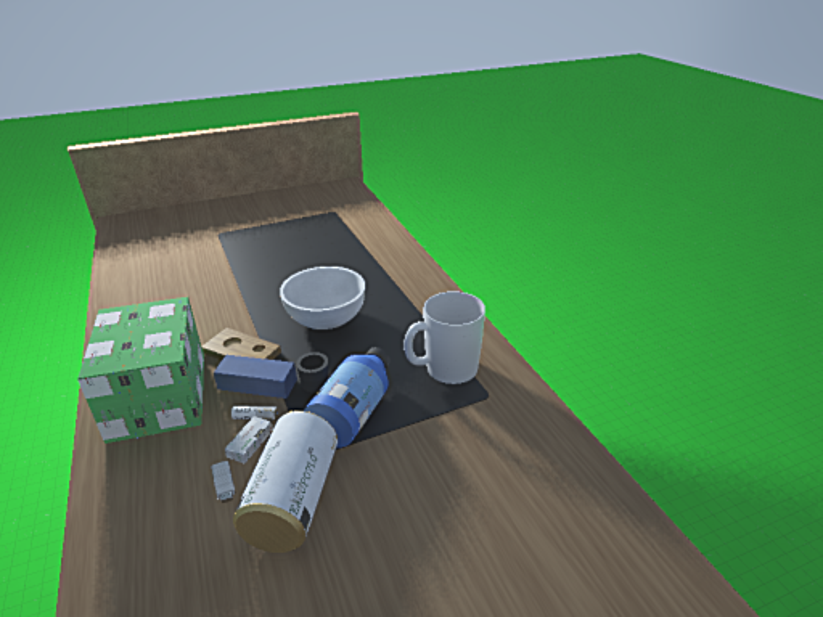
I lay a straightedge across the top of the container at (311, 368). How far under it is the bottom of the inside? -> 0.029m
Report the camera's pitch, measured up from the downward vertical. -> 56 degrees
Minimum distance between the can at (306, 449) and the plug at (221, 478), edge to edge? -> 0.032m
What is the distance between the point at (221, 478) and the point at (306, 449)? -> 0.109m
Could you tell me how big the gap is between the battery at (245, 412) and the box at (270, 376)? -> 0.025m
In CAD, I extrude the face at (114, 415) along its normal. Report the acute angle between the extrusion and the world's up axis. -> 90 degrees
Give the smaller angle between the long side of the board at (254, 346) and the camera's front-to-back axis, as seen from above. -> 63 degrees
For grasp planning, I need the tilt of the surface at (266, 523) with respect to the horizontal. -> 90 degrees
